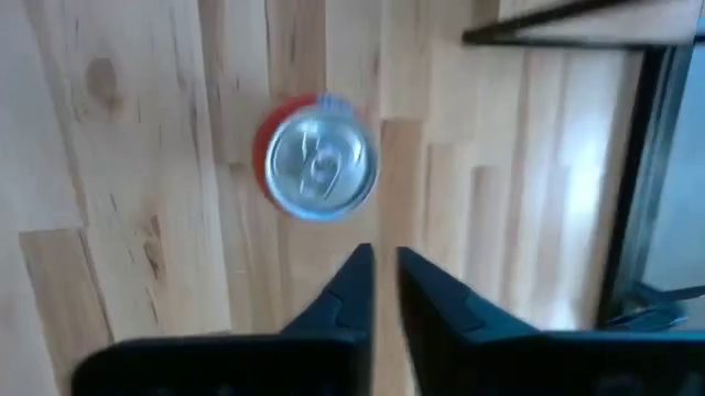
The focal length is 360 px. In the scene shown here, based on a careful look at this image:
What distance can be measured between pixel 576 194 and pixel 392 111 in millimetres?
226

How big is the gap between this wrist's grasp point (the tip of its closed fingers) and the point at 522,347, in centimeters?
7.0

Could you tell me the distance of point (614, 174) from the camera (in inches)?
15.01

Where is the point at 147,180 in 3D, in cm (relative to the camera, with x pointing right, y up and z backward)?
(-15.4, 1.3, -25.9)

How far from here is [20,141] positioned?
0.232m

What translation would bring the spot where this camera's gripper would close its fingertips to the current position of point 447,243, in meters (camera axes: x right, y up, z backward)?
(0.076, -0.024, -0.236)

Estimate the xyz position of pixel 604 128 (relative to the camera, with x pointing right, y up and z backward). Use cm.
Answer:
(25.1, 7.3, -36.1)

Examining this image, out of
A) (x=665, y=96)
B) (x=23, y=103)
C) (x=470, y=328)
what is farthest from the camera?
(x=665, y=96)

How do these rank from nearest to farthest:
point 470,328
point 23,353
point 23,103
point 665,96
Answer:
point 470,328 → point 23,103 → point 23,353 → point 665,96

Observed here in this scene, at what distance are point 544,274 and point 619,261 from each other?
0.300 feet

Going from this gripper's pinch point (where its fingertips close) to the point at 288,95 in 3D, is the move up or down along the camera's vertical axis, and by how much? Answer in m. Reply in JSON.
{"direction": "up", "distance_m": 0.098}

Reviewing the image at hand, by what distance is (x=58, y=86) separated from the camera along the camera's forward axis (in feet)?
0.754

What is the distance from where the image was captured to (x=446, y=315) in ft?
0.209

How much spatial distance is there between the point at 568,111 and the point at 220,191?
1.077 feet

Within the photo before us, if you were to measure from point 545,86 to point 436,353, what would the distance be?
1.104 ft

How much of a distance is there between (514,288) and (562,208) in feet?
0.324

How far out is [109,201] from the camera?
0.255 metres

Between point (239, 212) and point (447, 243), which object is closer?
point (239, 212)

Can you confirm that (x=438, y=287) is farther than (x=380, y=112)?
No

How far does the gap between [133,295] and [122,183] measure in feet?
0.294

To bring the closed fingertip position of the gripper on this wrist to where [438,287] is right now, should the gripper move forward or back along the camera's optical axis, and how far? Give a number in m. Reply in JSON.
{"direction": "back", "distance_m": 0.034}

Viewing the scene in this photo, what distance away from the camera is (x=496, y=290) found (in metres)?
0.377

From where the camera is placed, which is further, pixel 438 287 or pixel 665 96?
pixel 665 96

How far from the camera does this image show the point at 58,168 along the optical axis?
0.792ft

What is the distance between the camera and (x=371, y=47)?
0.914 feet

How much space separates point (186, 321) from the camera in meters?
0.293

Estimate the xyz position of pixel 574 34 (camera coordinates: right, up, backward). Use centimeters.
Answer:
(16.7, 12.7, -27.3)
